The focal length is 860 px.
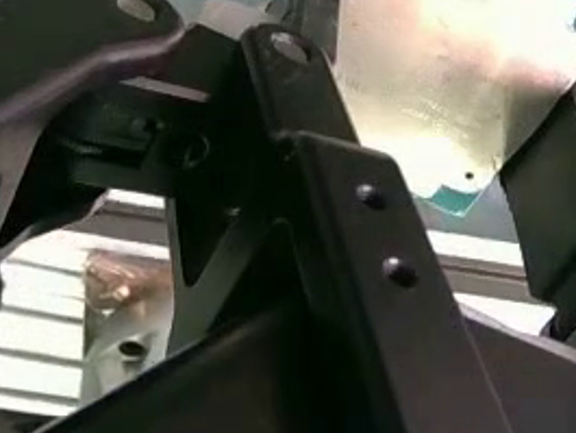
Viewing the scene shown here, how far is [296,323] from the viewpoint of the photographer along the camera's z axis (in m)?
0.082

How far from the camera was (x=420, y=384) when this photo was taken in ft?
0.231

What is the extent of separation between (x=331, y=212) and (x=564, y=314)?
61 mm

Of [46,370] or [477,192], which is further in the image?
[46,370]

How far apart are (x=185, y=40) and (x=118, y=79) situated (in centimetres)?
1.7

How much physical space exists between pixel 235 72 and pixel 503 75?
54 mm

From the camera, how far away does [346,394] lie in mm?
72

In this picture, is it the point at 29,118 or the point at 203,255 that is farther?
the point at 203,255

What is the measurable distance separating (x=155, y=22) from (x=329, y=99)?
23mm

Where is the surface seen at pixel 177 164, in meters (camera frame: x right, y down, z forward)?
(-0.014, -0.007, 0.113)

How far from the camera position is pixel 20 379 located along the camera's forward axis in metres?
0.555

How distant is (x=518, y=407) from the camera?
3.32 inches

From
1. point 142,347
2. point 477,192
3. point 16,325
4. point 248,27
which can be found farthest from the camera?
point 16,325

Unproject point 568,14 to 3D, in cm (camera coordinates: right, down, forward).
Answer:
(4.8, -3.4, 14.1)

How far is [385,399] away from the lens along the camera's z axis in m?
0.068

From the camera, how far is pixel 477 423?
0.070m

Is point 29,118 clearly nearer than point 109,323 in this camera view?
Yes

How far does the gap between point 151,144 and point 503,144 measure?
0.072m

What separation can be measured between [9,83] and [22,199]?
0.067 feet

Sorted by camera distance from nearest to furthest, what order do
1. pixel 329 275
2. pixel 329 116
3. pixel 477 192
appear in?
pixel 329 275
pixel 329 116
pixel 477 192

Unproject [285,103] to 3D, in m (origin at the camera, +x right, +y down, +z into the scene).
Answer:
(0.000, -0.014, 0.103)

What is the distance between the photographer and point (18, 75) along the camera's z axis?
8.9cm

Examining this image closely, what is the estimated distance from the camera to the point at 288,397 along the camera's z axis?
75 mm
